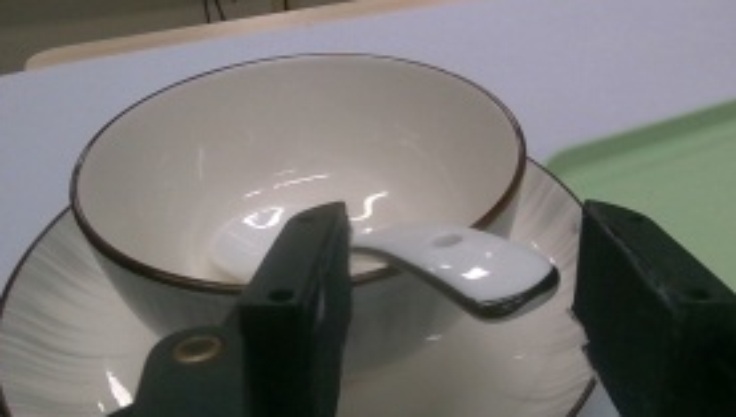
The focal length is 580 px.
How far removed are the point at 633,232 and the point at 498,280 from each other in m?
0.023

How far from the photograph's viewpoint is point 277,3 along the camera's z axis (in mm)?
1490

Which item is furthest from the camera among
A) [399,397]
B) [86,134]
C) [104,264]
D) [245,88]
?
[86,134]

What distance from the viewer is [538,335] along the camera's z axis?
0.168m

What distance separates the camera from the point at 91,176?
15.4cm

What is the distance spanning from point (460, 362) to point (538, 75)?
23.0 centimetres

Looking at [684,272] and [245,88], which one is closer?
[684,272]

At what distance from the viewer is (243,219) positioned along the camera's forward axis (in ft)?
0.642

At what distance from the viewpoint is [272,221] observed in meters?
0.196

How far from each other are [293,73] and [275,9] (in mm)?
1388

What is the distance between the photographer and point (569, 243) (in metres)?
0.189

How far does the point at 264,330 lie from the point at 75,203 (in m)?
0.092

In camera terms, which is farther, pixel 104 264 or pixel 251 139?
pixel 251 139

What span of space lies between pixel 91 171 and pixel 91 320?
0.178 ft

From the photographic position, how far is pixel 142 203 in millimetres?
169

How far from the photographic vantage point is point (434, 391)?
16.8 centimetres

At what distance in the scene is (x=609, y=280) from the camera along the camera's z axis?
82 millimetres

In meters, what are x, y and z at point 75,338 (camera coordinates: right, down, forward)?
(-0.086, 0.039, 0.176)

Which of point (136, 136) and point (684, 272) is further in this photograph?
point (136, 136)

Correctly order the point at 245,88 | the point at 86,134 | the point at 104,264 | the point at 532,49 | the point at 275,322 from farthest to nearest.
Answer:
the point at 532,49
the point at 86,134
the point at 245,88
the point at 104,264
the point at 275,322

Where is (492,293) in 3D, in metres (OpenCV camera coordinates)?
(0.016, 0.011, 0.075)

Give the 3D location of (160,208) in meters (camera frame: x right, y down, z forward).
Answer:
(-0.061, 0.000, 0.175)

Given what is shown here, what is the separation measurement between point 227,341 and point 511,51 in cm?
34.9
